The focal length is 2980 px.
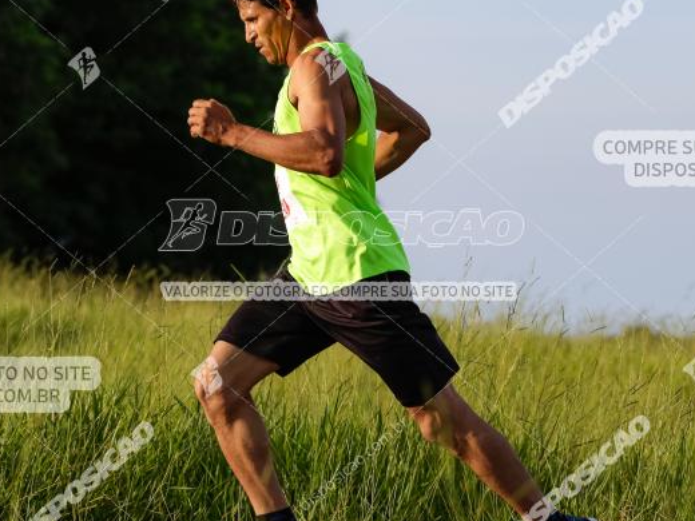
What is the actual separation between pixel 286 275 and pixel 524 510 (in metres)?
1.21

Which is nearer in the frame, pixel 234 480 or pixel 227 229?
pixel 234 480

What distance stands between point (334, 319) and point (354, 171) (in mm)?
534

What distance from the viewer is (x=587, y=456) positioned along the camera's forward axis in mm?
12161

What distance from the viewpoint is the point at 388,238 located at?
10533 mm

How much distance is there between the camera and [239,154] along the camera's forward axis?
56.9m

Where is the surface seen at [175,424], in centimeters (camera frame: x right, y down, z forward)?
(-71, 67, 1225)

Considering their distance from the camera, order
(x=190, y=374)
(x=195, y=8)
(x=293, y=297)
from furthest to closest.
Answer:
(x=195, y=8) > (x=190, y=374) > (x=293, y=297)

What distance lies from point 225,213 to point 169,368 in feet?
2.47

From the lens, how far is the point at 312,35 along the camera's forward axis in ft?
34.8

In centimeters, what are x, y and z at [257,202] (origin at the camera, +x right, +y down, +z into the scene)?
(-185, -119, 6094)

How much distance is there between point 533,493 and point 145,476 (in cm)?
181

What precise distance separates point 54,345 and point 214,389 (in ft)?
8.69

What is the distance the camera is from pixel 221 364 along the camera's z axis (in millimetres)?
10754

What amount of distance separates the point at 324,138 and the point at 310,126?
101mm

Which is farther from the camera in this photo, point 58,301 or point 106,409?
point 58,301

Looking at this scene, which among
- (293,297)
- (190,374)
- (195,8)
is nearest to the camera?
(293,297)

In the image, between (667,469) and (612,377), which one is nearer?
(667,469)

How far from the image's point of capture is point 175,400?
495 inches

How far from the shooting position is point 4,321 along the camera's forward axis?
19.6 m

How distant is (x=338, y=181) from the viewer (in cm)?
1045

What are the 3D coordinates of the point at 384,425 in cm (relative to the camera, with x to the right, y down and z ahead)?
(15, 69, 1239)

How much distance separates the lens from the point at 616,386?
13.4m
